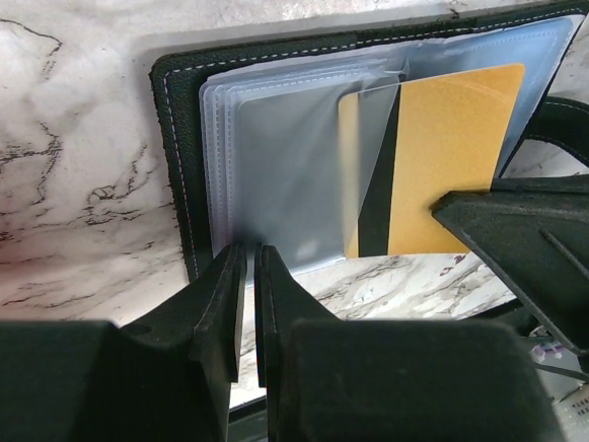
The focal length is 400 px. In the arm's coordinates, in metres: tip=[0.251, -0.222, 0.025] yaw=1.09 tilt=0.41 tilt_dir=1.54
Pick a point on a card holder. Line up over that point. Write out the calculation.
Card holder: at (179, 74)
Where the gripper would land: (248, 251)
Gap right in the picture: about -0.015 m
Gap up in the picture: about 0.069 m
Picture right, in the arm's axes = (cos(yaw), sin(yaw)) = (cos(1.09), sin(1.09)) = (0.462, 0.887)
Picture up, in the arm's axes = (-sin(yaw), cos(yaw)) = (-0.887, 0.462)
Move = gap right * picture right + gap up * picture up = -0.015 * (0.462, 0.887) + 0.069 * (-0.887, 0.462) = (-0.068, 0.019) m
Goal = tip + move = (0.251, -0.222) + (-0.068, 0.019) = (0.183, -0.203) m
Length of the move = sqrt((-0.068)^2 + 0.019^2) = 0.071 m
Lined up to begin with (within 0.02 m)? 0.071 >= 0.02, so no
